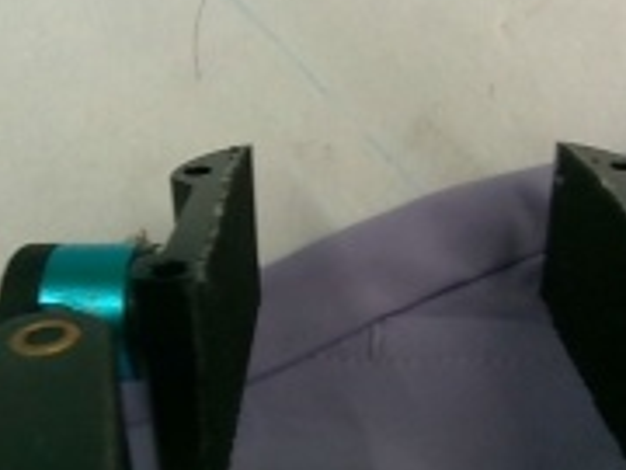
The distance between the lens and the spot at (158, 370) is seventy-six millimetres.
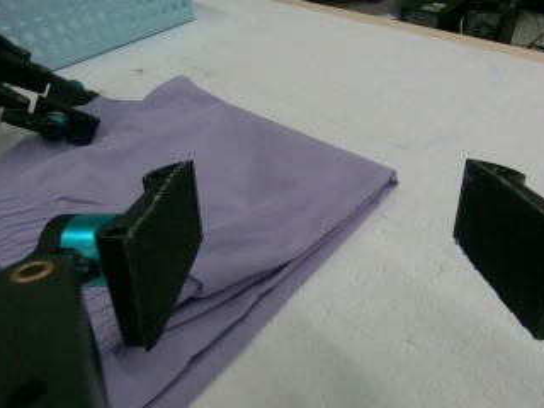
The distance between the lens and the spot at (167, 286) is ninety-four millimetres.
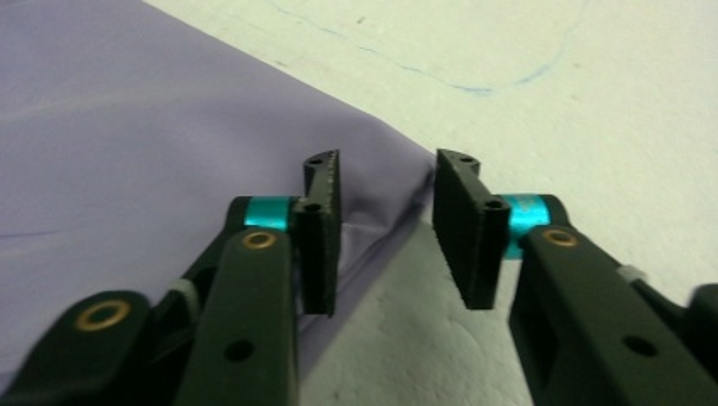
The distance between the lens and the spot at (380, 281) is one hundred four millimetres.
